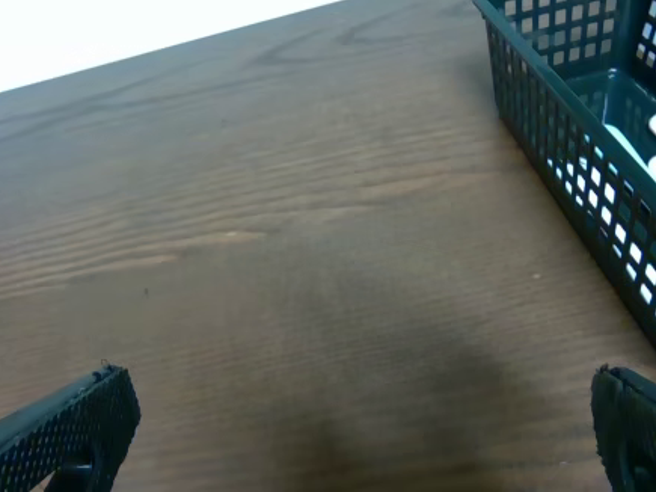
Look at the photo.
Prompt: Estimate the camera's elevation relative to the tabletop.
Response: The camera is at 224 mm.

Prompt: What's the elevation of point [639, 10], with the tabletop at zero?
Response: Its height is 50 mm.

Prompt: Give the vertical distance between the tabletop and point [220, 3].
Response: It's 29 mm up.

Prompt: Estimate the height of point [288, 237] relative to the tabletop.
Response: Its height is 0 mm.

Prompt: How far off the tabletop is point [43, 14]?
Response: Its height is 66 mm.

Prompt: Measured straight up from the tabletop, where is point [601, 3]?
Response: It's 56 mm up.

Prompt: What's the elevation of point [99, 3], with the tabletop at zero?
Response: It's 61 mm up.

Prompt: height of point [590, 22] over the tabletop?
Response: Its height is 44 mm.

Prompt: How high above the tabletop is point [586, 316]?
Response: Its height is 0 mm.

